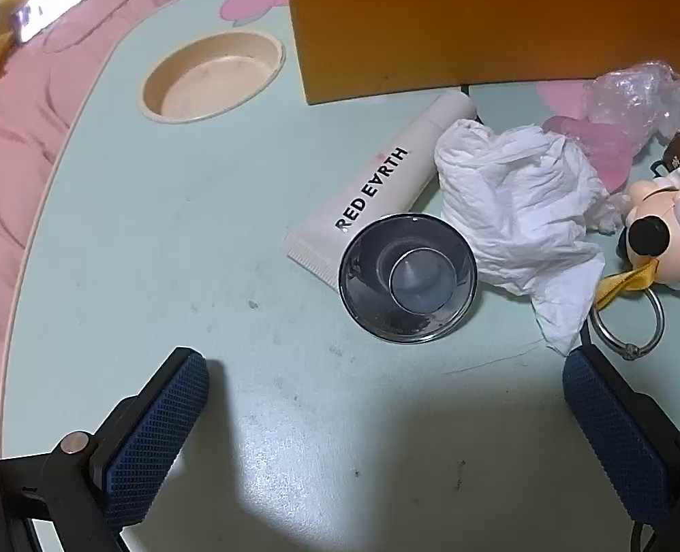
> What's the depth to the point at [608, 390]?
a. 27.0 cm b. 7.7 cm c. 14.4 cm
b
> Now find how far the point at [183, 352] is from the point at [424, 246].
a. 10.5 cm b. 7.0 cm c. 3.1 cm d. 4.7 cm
b
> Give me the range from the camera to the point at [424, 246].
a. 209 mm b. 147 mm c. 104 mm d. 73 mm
c
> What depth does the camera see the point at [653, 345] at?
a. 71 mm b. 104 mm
b
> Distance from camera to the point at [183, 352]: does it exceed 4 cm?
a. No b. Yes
b
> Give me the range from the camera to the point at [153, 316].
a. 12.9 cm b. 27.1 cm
a
